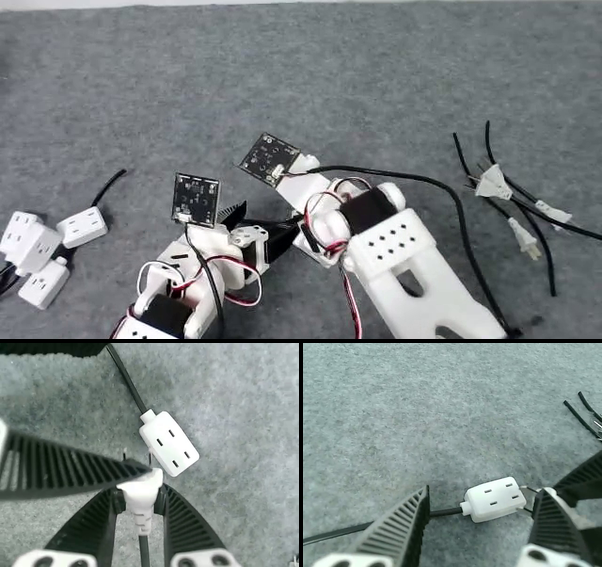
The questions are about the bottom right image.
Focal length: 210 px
How much distance separates the camera from the white rectangular outlet socket near (x=494, y=498)? No need to be exact.
Answer:
16 cm
The white rectangular outlet socket near (x=494, y=498), length end to end? No need to be exact.
Answer:
5 cm
How broad is the white rectangular outlet socket near (x=494, y=498)? No need to be exact.
Answer:
3 cm
